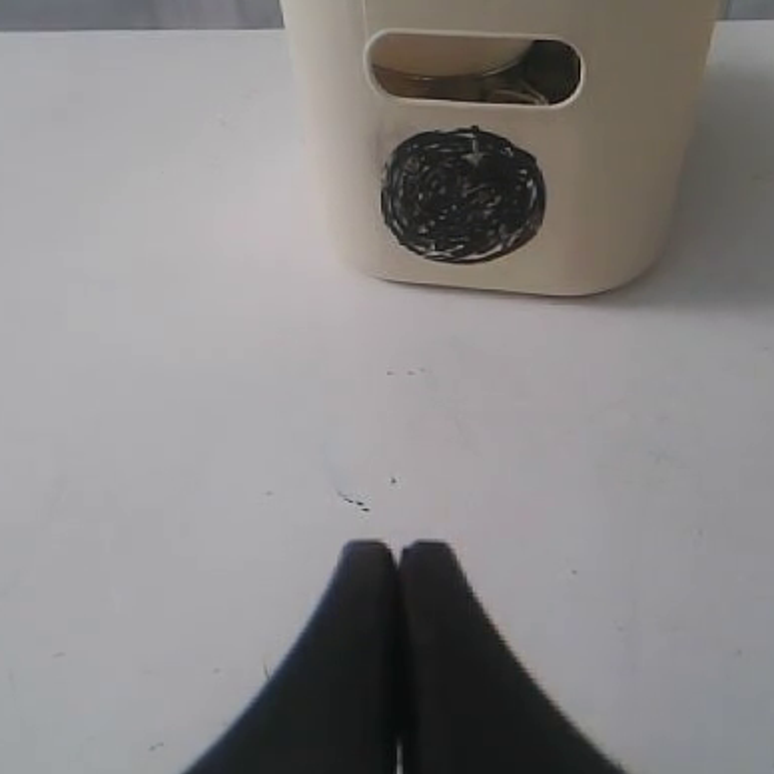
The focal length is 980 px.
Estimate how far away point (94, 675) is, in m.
0.286
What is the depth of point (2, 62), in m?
0.664
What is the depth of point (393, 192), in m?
0.397
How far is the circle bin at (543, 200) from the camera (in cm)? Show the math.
Real size ≈ 15.1 cm
Edges: (302, 105), (695, 105)
Size in pixels = 695 - 302 = 393 px
Depth = focal length × real size / size in pixels = 980 × 15.1 / 393 = 37.7 cm
